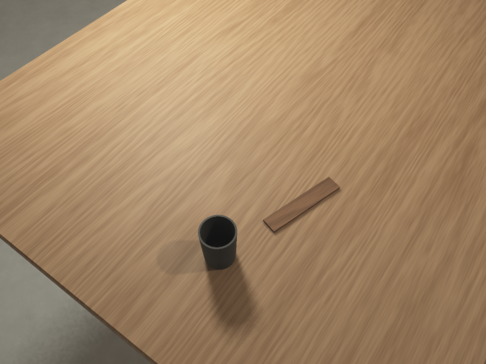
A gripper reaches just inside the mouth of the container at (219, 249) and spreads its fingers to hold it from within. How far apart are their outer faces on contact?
about 0.041 m
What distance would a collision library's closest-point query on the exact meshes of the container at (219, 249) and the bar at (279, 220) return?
about 0.055 m
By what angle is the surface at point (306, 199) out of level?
about 0°
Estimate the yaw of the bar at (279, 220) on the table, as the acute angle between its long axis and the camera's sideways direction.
about 37°
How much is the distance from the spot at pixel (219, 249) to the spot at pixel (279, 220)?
about 0.118 m
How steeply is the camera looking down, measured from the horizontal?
about 54°
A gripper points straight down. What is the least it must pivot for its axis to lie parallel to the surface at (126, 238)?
about 90°
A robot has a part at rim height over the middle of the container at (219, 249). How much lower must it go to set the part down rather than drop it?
about 0.058 m
